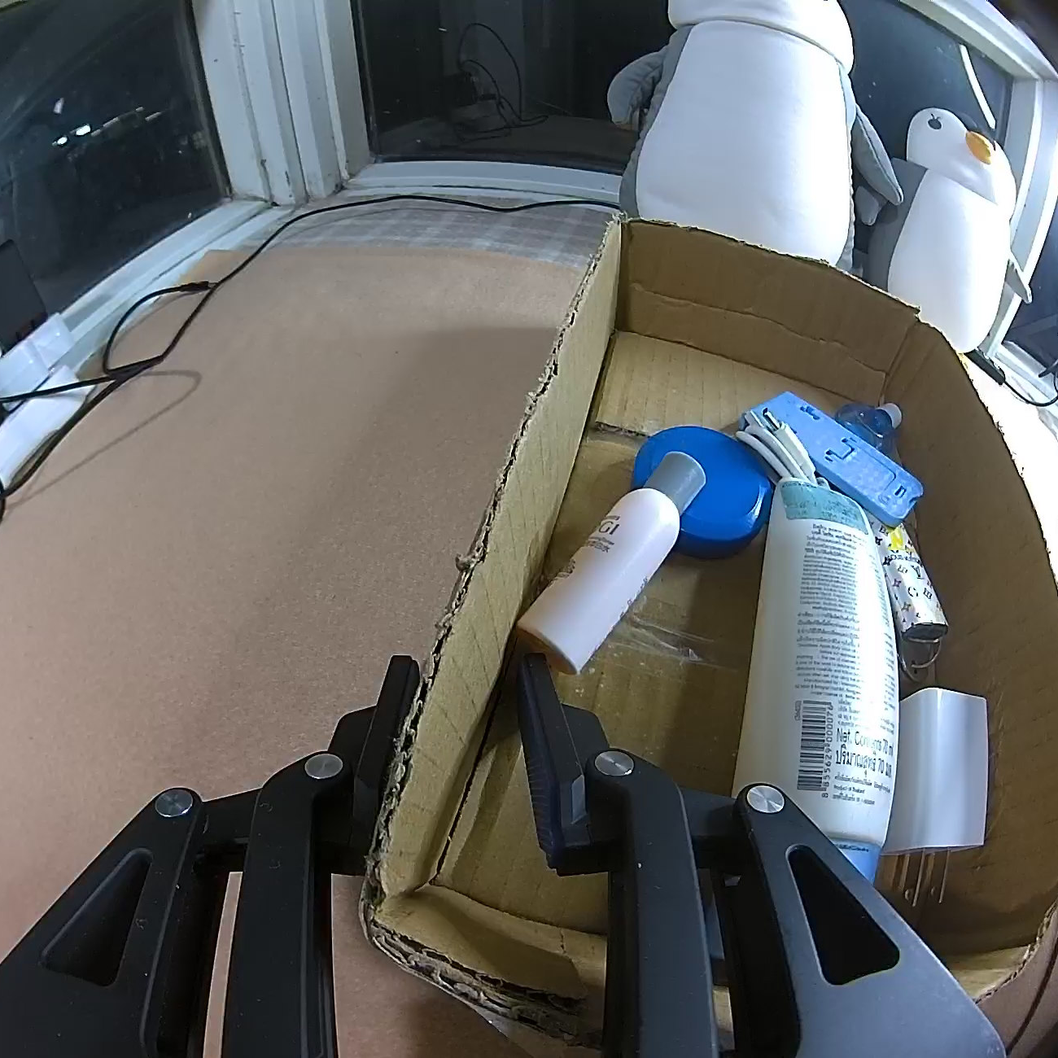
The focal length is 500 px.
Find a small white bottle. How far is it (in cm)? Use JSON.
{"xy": [609, 570], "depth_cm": 12.2}
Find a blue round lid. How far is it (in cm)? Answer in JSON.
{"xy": [714, 505], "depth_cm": 14.5}
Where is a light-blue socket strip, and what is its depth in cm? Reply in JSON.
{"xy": [837, 456], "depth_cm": 15.0}
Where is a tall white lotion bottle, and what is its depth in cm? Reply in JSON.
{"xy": [824, 652], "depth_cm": 9.8}
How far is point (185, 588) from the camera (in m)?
0.160
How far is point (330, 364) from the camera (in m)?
0.229
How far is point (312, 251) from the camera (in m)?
0.324
